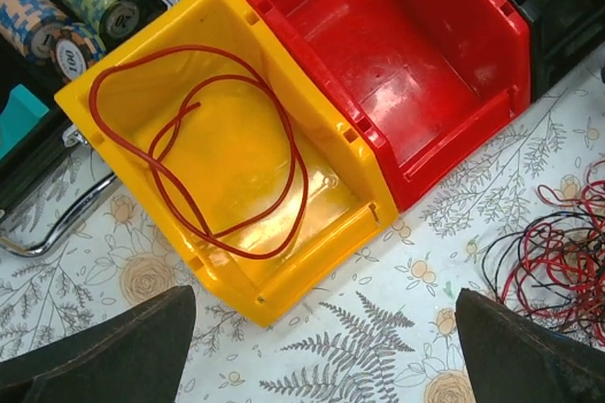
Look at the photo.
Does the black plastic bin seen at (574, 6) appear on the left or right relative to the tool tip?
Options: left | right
right
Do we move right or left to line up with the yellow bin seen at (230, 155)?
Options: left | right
left
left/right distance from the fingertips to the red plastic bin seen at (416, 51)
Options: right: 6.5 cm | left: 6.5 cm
right: 6.5 cm
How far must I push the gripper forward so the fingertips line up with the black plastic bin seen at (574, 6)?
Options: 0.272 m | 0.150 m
0.272 m
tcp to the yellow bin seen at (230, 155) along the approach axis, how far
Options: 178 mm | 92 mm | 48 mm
178 mm
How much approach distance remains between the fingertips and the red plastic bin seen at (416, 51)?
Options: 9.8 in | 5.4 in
9.8 in
